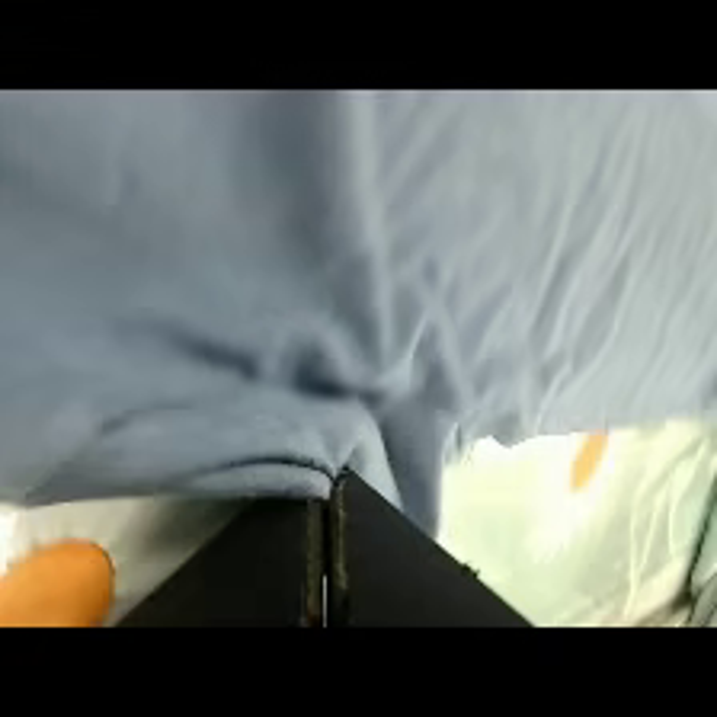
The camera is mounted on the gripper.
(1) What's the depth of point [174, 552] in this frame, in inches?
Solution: Approximately 8.5 in.
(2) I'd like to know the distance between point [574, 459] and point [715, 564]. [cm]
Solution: Approximately 38.1 cm.
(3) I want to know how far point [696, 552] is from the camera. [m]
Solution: Approximately 0.687 m.
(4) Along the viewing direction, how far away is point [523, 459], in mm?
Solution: Approximately 363 mm.
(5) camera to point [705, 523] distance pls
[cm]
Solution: Approximately 67.4 cm.
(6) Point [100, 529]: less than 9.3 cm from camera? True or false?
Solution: False.
